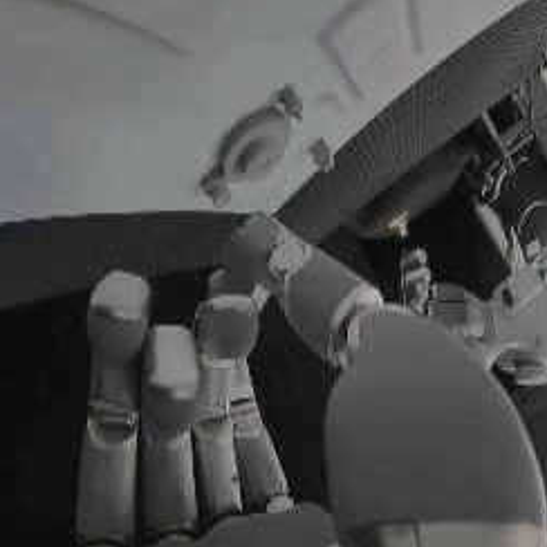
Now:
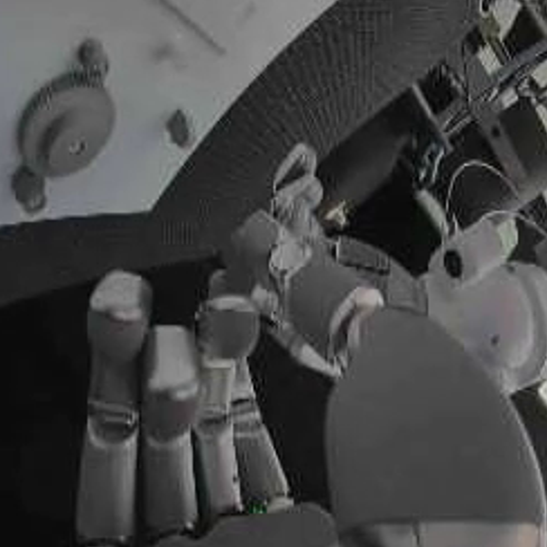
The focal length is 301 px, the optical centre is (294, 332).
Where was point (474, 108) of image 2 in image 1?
[536, 128]
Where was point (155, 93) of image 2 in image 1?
[315, 126]
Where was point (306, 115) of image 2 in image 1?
[399, 141]
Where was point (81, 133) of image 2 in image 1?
[269, 152]
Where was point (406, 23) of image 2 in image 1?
[488, 68]
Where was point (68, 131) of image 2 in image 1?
[263, 151]
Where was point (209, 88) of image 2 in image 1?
[345, 123]
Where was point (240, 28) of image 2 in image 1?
[379, 83]
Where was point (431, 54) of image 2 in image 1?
[502, 88]
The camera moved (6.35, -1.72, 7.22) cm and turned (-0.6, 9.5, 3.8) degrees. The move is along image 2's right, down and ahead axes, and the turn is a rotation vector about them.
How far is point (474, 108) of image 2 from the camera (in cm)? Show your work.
Same point in image 1: (536, 128)
Lens distortion: too large to triangulate
Estimated depth ≈ 87.9 cm
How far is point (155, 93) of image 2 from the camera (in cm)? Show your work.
Same point in image 1: (315, 126)
Lens distortion: too large to triangulate
Estimated depth ≈ 17.4 cm
